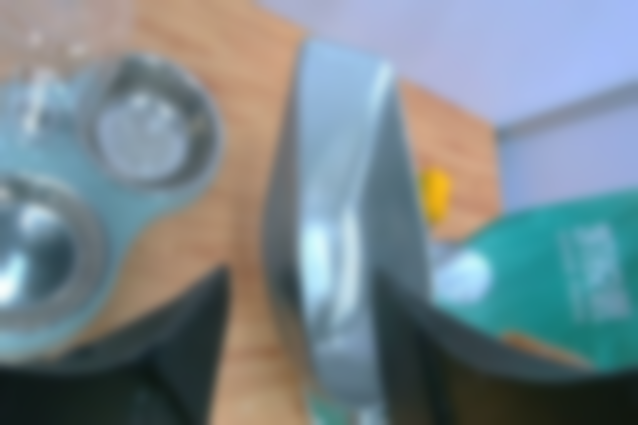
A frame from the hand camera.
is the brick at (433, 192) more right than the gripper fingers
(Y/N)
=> Y.
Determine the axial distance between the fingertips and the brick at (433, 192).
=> 279 mm.
